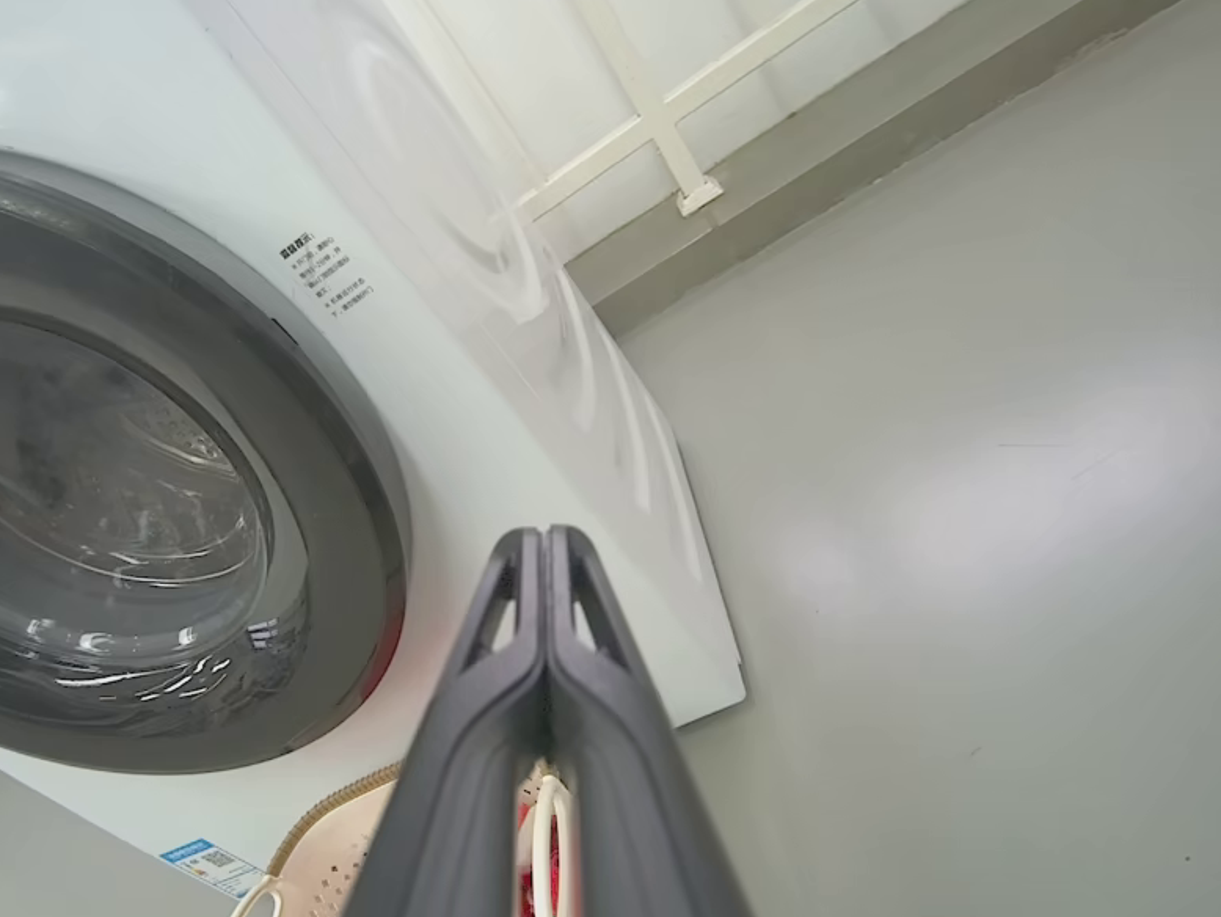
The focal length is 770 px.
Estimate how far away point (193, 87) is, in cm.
36.3
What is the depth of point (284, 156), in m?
0.38
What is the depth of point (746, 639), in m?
0.66
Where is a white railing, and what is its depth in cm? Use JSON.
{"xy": [661, 105], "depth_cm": 111.9}
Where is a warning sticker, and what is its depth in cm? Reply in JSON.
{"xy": [200, 859], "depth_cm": 72.5}
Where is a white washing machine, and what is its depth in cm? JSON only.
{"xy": [74, 360], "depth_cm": 45.5}
